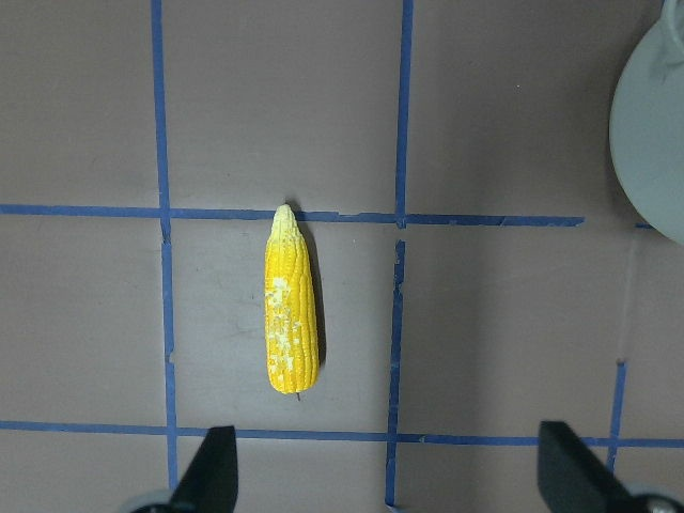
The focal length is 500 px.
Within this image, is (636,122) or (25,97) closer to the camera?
(636,122)

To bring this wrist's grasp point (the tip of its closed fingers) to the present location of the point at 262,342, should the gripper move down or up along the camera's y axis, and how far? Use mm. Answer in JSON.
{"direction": "down", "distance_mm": 31}

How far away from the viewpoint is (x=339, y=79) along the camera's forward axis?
47.8 cm

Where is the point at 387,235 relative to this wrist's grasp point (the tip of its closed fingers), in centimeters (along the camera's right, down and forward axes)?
(3.1, -8.1, 34.2)

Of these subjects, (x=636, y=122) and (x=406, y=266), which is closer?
(x=636, y=122)

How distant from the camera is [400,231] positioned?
502 mm

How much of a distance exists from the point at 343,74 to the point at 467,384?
0.342m

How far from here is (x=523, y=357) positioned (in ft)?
1.712

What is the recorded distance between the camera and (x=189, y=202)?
1.639 ft

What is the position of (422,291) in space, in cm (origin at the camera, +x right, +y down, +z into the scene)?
(8.0, 3.4, 51.2)

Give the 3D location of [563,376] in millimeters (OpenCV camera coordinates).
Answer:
(232, 125, 525)

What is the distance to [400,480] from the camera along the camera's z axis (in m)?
0.547

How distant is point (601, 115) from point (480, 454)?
372 millimetres

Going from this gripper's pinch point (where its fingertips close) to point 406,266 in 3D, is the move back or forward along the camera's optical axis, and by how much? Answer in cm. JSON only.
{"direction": "forward", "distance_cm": 34.7}

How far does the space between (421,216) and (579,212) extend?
0.518ft

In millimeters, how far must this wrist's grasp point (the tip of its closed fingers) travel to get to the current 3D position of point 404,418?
395

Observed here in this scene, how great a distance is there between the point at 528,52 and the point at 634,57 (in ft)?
0.295

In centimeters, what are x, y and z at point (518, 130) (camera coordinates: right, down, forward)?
(17.0, -12.5, 48.4)

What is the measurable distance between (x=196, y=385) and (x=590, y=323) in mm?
421

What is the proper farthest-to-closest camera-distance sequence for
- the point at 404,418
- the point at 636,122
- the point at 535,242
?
the point at 404,418, the point at 535,242, the point at 636,122

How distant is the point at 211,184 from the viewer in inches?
19.54

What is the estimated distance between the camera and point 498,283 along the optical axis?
509 mm

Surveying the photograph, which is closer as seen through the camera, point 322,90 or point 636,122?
point 636,122

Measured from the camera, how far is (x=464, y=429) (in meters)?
0.536

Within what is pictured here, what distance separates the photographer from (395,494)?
55.0cm

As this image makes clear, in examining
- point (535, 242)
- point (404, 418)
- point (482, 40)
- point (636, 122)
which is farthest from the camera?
point (404, 418)

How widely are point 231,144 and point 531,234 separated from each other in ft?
1.028
